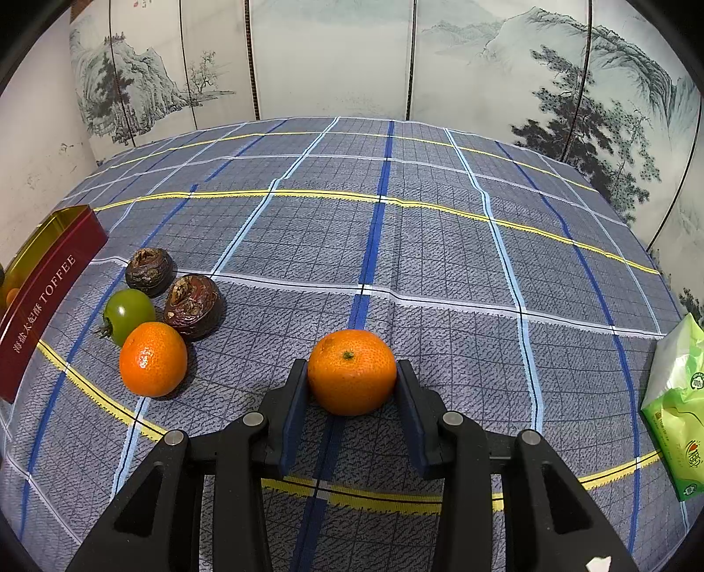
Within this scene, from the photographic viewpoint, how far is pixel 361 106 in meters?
0.68

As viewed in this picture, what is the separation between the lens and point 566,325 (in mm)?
142

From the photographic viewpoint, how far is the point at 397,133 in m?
0.37

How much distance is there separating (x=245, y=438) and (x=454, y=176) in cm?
31.0

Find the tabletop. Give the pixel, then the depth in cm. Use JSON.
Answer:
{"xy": [440, 246], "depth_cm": 18.8}

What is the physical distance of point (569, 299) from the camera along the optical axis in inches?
6.20

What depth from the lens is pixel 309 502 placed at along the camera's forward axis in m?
0.09

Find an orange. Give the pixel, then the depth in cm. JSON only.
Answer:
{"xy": [352, 371], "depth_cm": 10.0}

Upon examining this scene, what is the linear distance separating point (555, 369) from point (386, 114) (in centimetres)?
82.9

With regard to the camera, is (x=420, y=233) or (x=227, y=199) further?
(x=227, y=199)

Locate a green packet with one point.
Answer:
(676, 408)

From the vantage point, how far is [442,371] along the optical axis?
5.00 inches

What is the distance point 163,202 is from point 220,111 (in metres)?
0.87

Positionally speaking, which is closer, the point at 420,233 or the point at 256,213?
the point at 420,233

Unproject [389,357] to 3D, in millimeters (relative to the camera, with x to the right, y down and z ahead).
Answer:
(16, 24, 108)

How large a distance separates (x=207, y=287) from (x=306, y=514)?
125mm

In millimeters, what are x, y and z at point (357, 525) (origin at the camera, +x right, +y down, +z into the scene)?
(3, 92, 81)

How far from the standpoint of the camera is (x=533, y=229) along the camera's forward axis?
0.21 meters

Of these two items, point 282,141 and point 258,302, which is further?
point 282,141

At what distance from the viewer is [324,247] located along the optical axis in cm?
18.6
